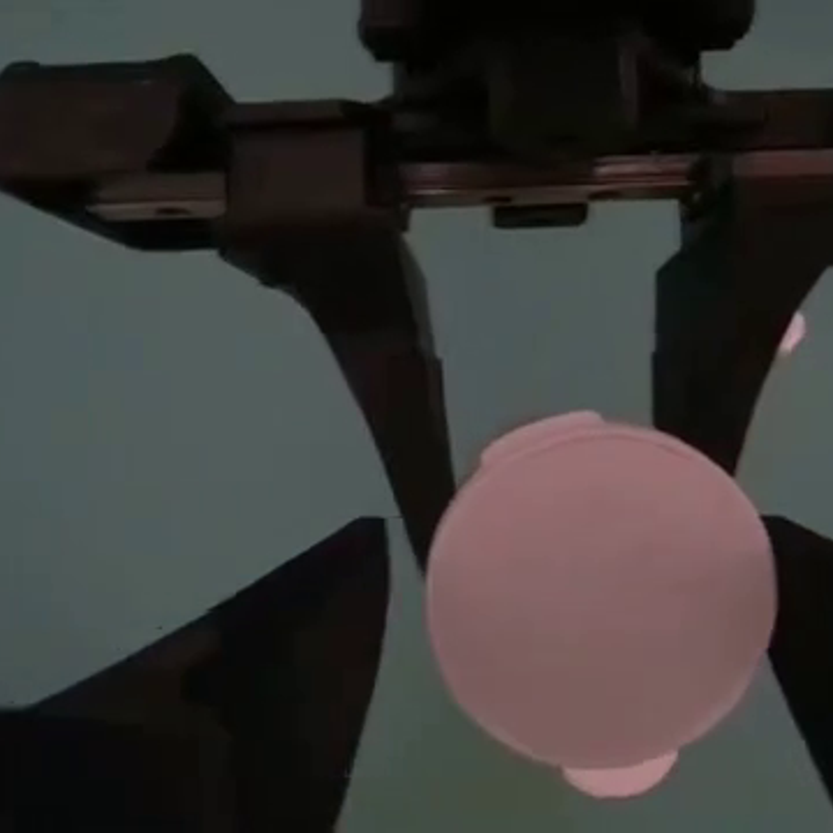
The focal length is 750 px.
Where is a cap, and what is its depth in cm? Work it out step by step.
Location: (600, 614)
Endpoints: (507, 745), (689, 447)
Apparent size = √((689 − 507)² + (745 − 447)²) = 349 px
Real size ≈ 4.8 cm
Depth = focal length × real size / apparent size = 750 × 4.8 / 349 = 10.3 cm
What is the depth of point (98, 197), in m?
0.117
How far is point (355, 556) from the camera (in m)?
0.091
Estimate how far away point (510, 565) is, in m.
0.100
